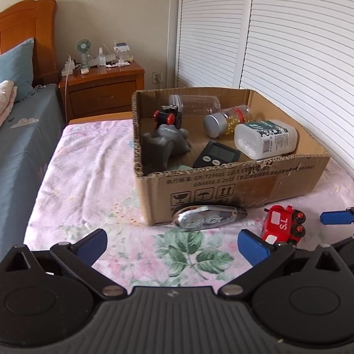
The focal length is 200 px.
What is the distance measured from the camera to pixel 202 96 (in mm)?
354

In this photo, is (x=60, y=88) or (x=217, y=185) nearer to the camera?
(x=217, y=185)

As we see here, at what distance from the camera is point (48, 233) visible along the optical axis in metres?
0.204

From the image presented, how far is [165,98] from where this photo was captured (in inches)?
14.57

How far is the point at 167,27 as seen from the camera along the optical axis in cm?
117.3

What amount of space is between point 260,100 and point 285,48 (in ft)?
1.109

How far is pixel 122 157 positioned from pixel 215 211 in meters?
0.179

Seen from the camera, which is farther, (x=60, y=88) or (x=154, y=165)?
(x=60, y=88)

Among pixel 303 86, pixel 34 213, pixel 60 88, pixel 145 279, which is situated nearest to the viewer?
pixel 145 279

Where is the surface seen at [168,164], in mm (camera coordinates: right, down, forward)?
(-11, -16, 269)

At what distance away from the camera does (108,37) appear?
3.522ft

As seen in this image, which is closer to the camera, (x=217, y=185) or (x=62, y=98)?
(x=217, y=185)

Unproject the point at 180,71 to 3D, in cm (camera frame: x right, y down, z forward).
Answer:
(3.1, -76.2, 133.4)

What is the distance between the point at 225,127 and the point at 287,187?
0.139 m

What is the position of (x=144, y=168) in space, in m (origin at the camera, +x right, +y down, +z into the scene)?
(-0.041, -0.011, 0.258)

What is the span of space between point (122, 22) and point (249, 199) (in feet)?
4.632

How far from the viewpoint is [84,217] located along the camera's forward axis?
0.225 m

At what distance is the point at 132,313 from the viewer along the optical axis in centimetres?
4.7

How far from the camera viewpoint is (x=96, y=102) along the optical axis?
1.006m

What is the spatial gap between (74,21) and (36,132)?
927mm

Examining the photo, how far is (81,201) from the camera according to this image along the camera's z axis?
245 mm

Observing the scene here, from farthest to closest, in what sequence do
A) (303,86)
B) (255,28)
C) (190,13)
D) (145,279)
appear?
(190,13) → (255,28) → (303,86) → (145,279)

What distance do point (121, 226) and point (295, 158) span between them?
210 millimetres
